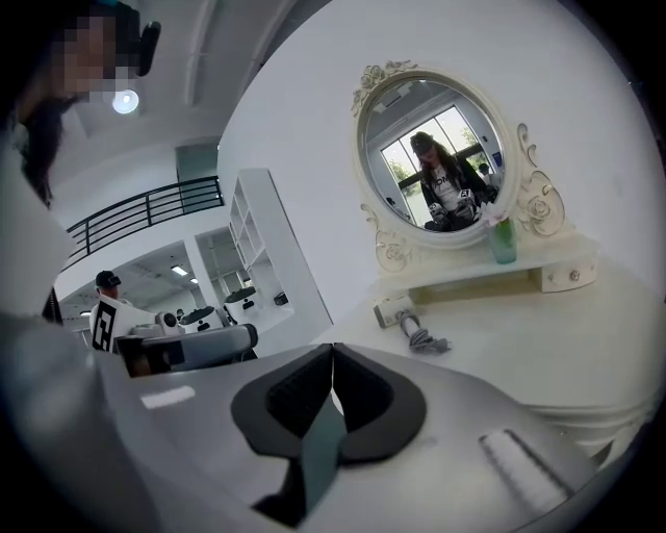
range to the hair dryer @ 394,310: 42 cm
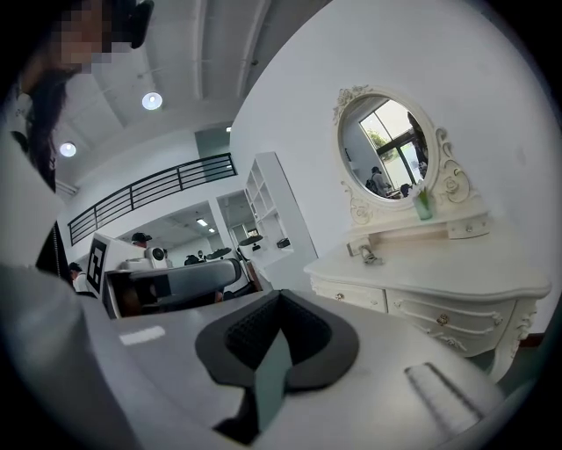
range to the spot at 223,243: 296 cm
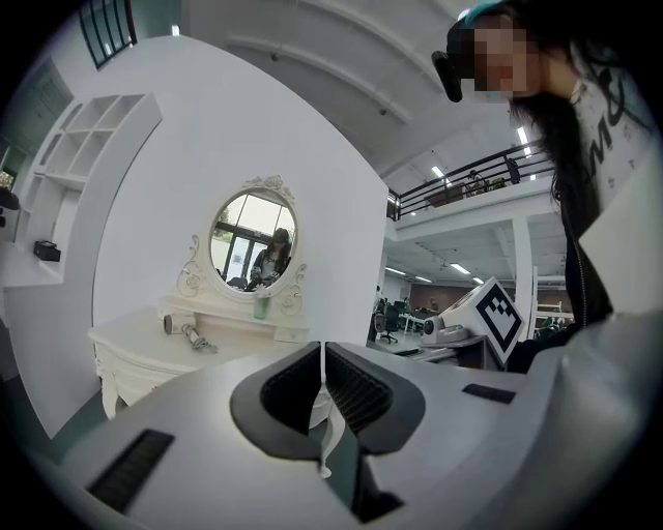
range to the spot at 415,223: 282 cm
